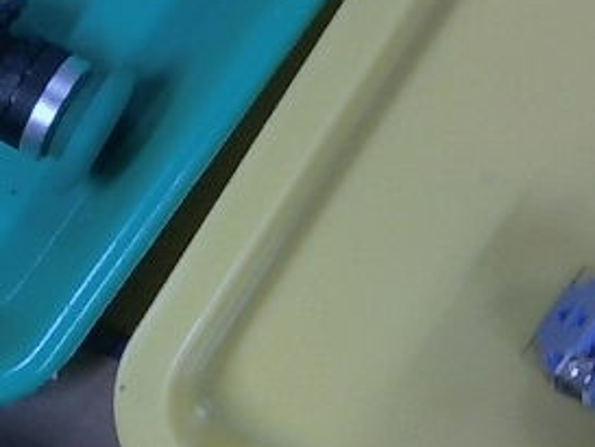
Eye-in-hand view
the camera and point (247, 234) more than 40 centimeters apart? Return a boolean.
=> false
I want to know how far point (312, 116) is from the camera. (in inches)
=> The camera is 10.3 inches from point (312, 116).
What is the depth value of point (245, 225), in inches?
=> Somewhere near 10.3 inches.
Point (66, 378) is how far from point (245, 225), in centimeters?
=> I'd say 7.2 centimeters.
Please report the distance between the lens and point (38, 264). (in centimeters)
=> 27.8 centimeters.
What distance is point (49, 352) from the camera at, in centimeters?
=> I'd estimate 25.9 centimeters.
